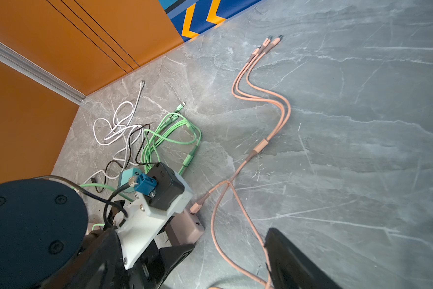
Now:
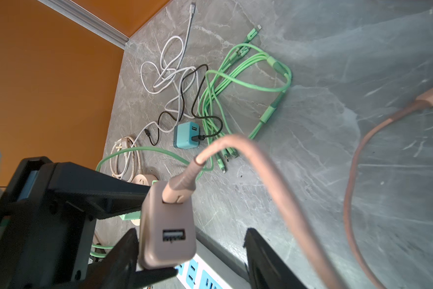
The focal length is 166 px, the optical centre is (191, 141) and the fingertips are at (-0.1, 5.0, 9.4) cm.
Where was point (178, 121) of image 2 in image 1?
[124, 168]
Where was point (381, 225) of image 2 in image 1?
[247, 226]
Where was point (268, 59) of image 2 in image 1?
[187, 124]
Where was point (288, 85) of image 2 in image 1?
[199, 141]
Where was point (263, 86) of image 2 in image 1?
[186, 141]
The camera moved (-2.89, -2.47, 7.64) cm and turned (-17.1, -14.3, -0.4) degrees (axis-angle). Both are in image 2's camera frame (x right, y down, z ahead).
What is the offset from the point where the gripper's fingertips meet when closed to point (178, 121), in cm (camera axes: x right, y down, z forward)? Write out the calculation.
Match in image 1: (124, 168)
Lens distortion: small
Without the rotation = (124, 168) rotated by (17.1, 14.3, 0.4) degrees = (169, 117)
Disparity in x = 169 - 178 = -9 px, too small to triangulate
Depth ≈ 33.6 cm
Right of the camera ≈ -2.6 cm
Down from the camera ≈ -3.7 cm
From the fingertips = (right, down, depth) - fingertips = (-2.6, -3.7, 33.6) - (-0.1, 5.0, 9.4) = (-2.5, -8.7, 24.2) cm
Would the fingertips close on that exact spot? no
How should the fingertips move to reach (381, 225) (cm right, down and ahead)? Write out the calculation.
Match in image 1: (247, 226)
Lens distortion: small
Without the rotation = (247, 226) rotated by (17.1, 14.3, 0.4) degrees = (289, 177)
Disparity in x = 289 - 381 = -92 px
Pixels from centre = 289 - 191 = 98 px
Depth = (focal length · move right - pixels from centre · move ahead) / disparity = (166 · (-2.89) - 98 · 7.64) / (-92) = (-479.74 - 748.72) / (-92) = -1228.46 / (-92) = 13.4 cm
Right of the camera ≈ 15.4 cm
Down from the camera ≈ 6.3 cm
From the fingertips = (right, down, depth) - fingertips = (15.4, 6.3, 13.4) - (-0.1, 5.0, 9.4) = (15.5, 1.3, 4.0) cm
Would the fingertips close on that exact spot? no
